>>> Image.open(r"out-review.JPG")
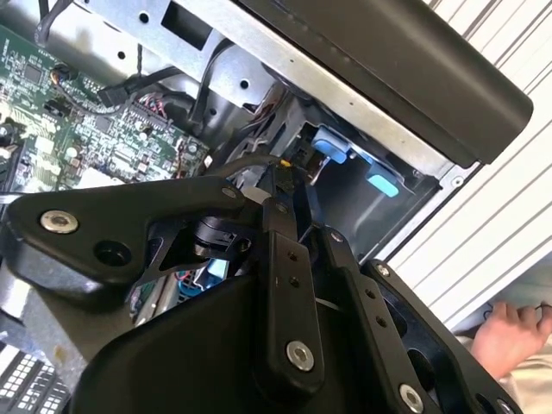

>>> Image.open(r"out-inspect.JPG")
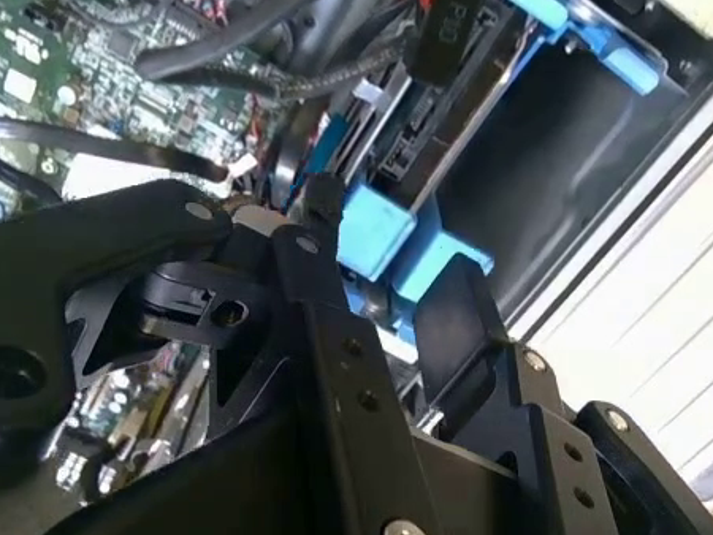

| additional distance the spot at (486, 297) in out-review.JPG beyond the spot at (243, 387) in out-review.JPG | 35.9 cm. |
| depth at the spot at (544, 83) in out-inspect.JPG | 27.9 cm. |
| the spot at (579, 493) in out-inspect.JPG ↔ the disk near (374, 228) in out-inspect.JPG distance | 12.0 cm. |
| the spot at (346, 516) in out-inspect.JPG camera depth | 6.4 cm. |
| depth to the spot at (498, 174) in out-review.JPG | 33.6 cm. |
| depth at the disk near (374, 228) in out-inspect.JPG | 19.5 cm. |
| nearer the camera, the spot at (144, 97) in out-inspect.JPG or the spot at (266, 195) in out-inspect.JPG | The spot at (266, 195) in out-inspect.JPG. |
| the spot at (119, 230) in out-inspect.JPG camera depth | 9.1 cm. |
